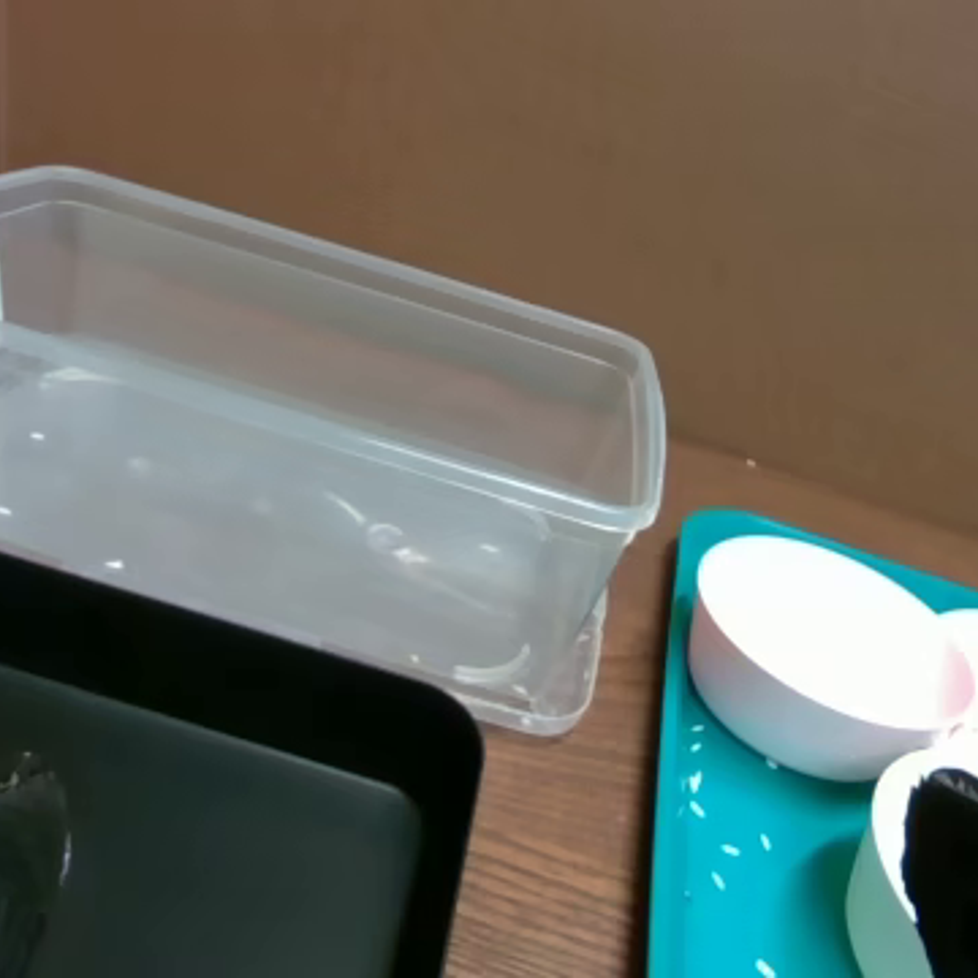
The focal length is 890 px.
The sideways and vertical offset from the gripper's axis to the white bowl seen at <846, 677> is 156 mm right and 170 mm down.
